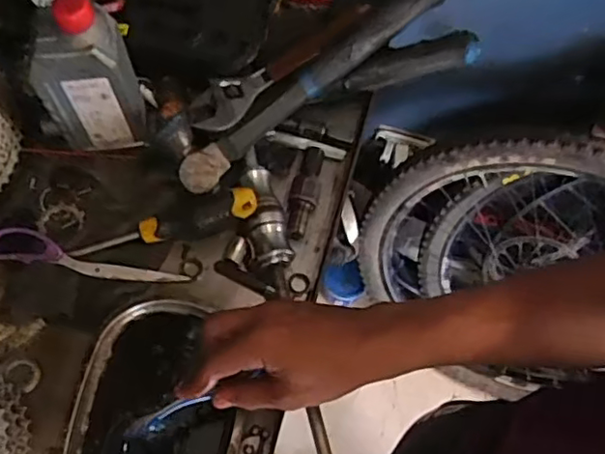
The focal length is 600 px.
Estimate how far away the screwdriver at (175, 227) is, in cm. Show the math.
Edge pixels: (73, 255), (257, 195)
Real size across the view ≈ 19.0 cm
Size in pixels = √((257 − 73)² + (255 − 195)²) = 194 px
Depth = focal length × real size ÷ size in pixels = 600 × 19.0 ÷ 194 = 58.8 cm
